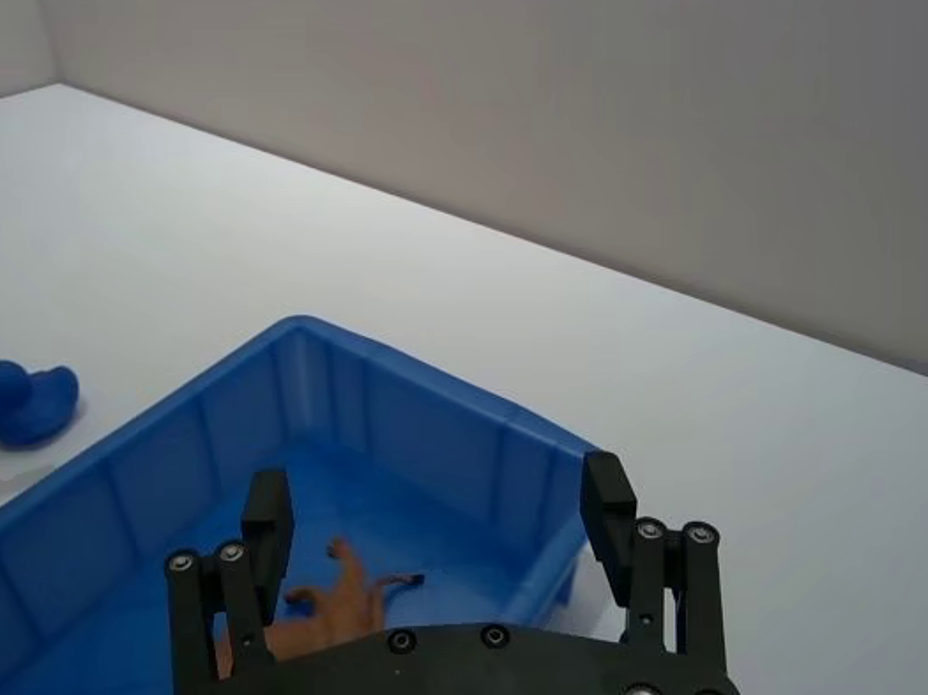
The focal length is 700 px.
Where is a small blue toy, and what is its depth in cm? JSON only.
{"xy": [23, 407], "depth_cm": 36.1}
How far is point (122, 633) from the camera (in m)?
0.28
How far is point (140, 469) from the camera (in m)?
0.29
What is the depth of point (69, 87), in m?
0.86
